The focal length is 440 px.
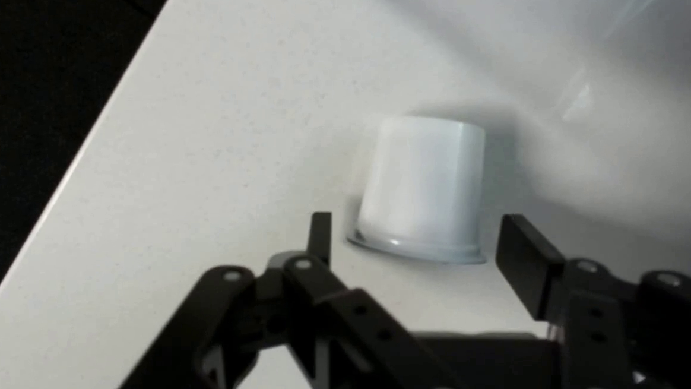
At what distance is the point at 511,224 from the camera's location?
15.7cm

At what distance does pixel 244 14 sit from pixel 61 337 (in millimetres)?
152

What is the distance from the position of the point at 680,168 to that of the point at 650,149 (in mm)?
18

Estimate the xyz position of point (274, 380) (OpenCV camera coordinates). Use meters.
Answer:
(-0.032, 0.084, 0.196)

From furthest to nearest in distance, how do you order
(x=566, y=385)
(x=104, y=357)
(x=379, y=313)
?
(x=104, y=357) → (x=379, y=313) → (x=566, y=385)

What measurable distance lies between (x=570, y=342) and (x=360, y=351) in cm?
4.1

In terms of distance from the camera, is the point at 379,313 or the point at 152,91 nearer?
the point at 379,313

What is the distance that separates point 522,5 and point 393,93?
60mm

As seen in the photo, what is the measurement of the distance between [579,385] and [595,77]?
14.9 centimetres

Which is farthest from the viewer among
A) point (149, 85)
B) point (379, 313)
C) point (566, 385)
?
point (149, 85)

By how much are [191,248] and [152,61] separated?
0.245ft

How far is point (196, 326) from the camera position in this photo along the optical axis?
0.094 metres

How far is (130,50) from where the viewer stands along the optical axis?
93.2 centimetres

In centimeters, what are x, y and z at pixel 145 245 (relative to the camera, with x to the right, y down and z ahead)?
(-8.1, 2.1, 17.6)

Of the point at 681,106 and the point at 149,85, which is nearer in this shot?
the point at 149,85

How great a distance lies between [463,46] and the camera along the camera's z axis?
0.173 metres

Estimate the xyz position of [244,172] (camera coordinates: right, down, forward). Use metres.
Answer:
(-0.041, -0.009, 0.174)

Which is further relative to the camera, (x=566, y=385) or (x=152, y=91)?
(x=152, y=91)

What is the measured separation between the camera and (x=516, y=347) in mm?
94

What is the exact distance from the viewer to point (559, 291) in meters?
0.123

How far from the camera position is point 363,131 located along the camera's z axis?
176 millimetres

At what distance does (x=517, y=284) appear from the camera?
15.2cm

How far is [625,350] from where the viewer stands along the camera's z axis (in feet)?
0.280
